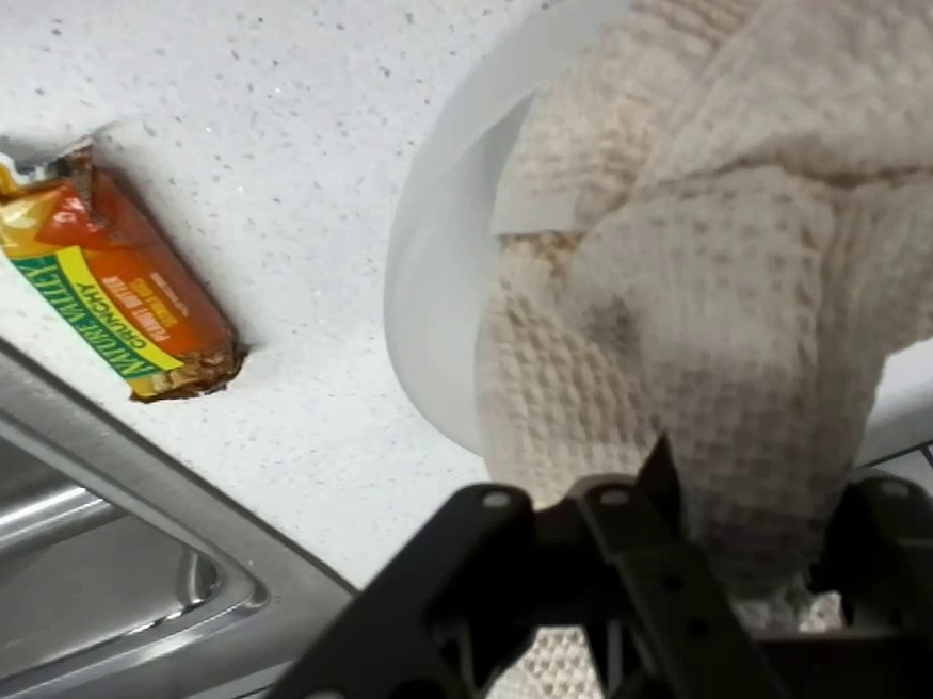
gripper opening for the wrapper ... 4.3 cm
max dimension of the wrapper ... 10.8 cm
